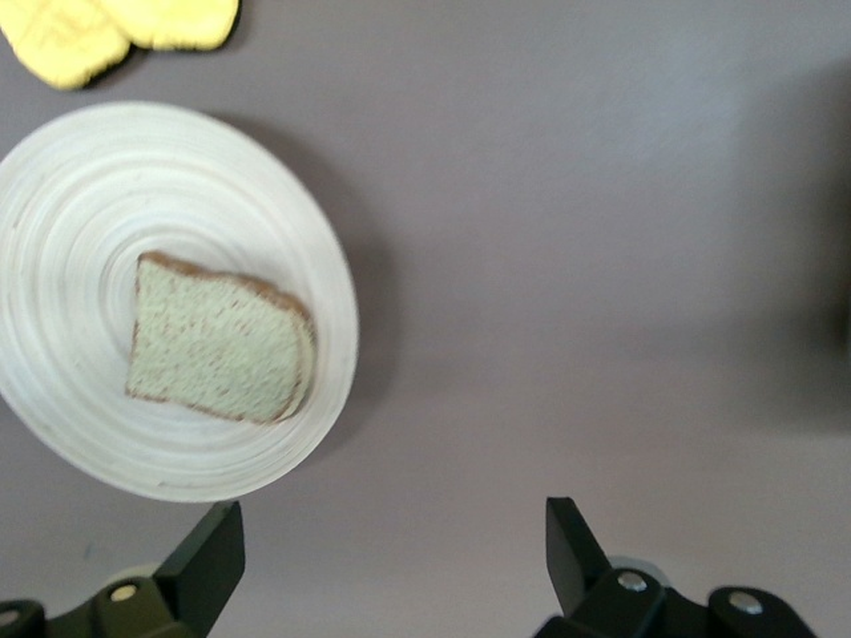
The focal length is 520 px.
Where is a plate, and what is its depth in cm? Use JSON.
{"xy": [120, 180], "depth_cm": 36.7}
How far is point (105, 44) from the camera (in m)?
0.348
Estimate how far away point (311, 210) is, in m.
0.346
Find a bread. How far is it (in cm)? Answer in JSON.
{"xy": [222, 342], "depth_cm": 38.5}
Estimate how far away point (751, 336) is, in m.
0.384
